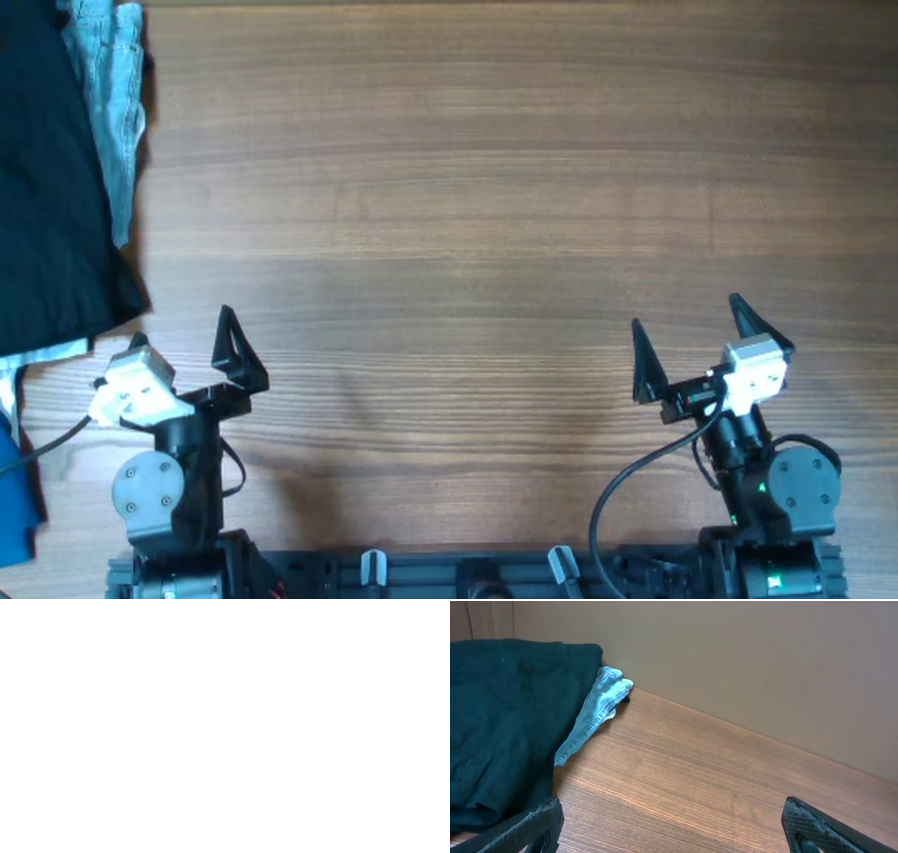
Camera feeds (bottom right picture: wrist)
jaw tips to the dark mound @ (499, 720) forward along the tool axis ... 16.4 cm.
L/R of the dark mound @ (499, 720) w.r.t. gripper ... Left.
